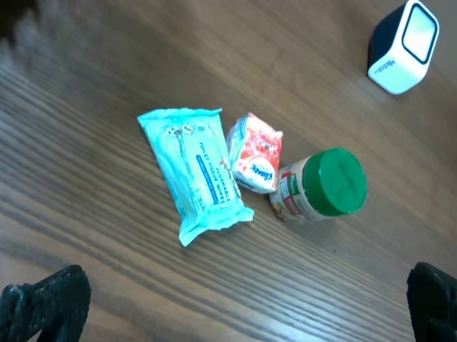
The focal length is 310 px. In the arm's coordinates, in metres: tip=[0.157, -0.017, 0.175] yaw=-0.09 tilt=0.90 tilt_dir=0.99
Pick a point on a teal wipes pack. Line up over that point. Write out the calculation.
Teal wipes pack: at (184, 131)
Spot straight below the gripper: (125, 273)
Gap right in the picture ~ 0.031 m
Gap up in the picture ~ 0.124 m
Picture right, in the arm's axes = (cos(yaw), sin(yaw)) = (cos(-0.09), sin(-0.09)) = (0.996, -0.090)
Picture up, in the arm's axes = (-sin(yaw), cos(yaw)) = (0.090, 0.996)
Move = gap right * picture right + gap up * picture up = 0.031 * (0.996, -0.090) + 0.124 * (0.090, 0.996) = (0.042, 0.121) m
Target = tip + move = (0.157, -0.017) + (0.042, 0.121) = (0.199, 0.104) m
Distance to move = sqrt(0.042**2 + 0.121**2) = 0.128 m
Lined up before the move (within 0.02 m)? 0.128 >= 0.02, so no
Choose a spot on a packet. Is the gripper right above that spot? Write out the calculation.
Packet: at (254, 139)
Spot straight below the gripper: (125, 273)
Gap right in the picture ~ 0.103 m
Gap up in the picture ~ 0.132 m
Picture right, in the arm's axes = (cos(yaw), sin(yaw)) = (cos(-0.09), sin(-0.09)) = (0.996, -0.090)
Picture up, in the arm's axes = (-sin(yaw), cos(yaw)) = (0.090, 0.996)
Move = gap right * picture right + gap up * picture up = 0.103 * (0.996, -0.090) + 0.132 * (0.090, 0.996) = (0.114, 0.122) m
Target = tip + move = (0.157, -0.017) + (0.114, 0.122) = (0.271, 0.105) m
Distance to move = sqrt(0.114**2 + 0.122**2) = 0.167 m
Lined up (within 0.02 m)? 0.167 >= 0.02, so no
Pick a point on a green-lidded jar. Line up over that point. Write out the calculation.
Green-lidded jar: at (320, 193)
Spot straight below the gripper: (125, 273)
Gap right in the picture ~ 0.147 m
Gap up in the picture ~ 0.072 m
Picture right, in the arm's axes = (cos(yaw), sin(yaw)) = (cos(-0.09), sin(-0.09)) = (0.996, -0.090)
Picture up, in the arm's axes = (-sin(yaw), cos(yaw)) = (0.090, 0.996)
Move = gap right * picture right + gap up * picture up = 0.147 * (0.996, -0.090) + 0.072 * (0.090, 0.996) = (0.153, 0.058) m
Target = tip + move = (0.157, -0.017) + (0.153, 0.058) = (0.310, 0.041) m
Distance to move = sqrt(0.153**2 + 0.058**2) = 0.164 m
Lined up before the move (within 0.02 m)? 0.164 >= 0.02, so no
